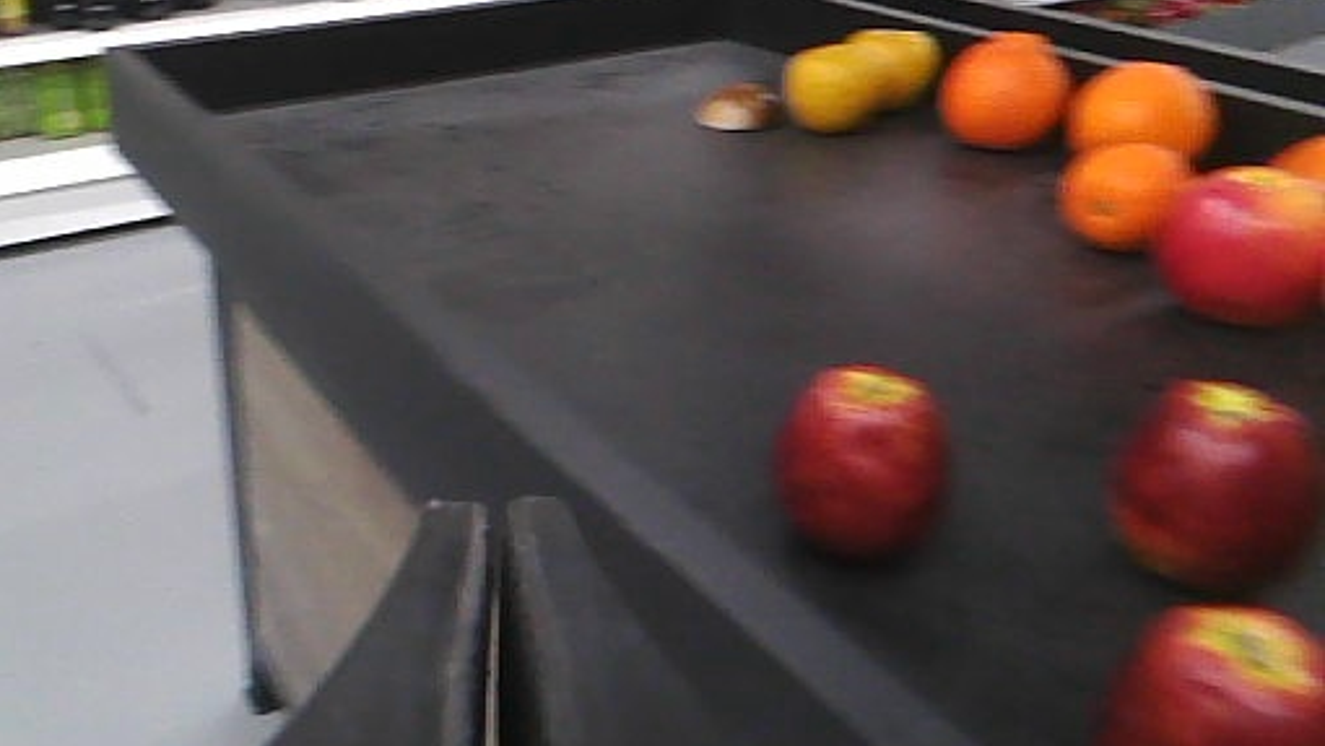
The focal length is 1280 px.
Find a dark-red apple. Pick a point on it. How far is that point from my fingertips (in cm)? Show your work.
Where the fingertips would meet: pixel (490, 599), depth: about 12.0 cm
Dark-red apple: pixel (861, 461), depth: about 52.5 cm
Forward = object depth - fingertip depth = 52.5 - 12.0 = 40.5 cm
Right of the fingertips: about 15.1 cm
Down from the fingertips: about 4.4 cm
Total distance = sqrt(forward^2 + right^2 + down^2) = sqrt(40.5^2 + 15.1^2 + 4.4^2) = 43.4 cm
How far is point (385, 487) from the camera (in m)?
0.920
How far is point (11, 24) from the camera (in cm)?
274.8
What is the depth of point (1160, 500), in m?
0.521
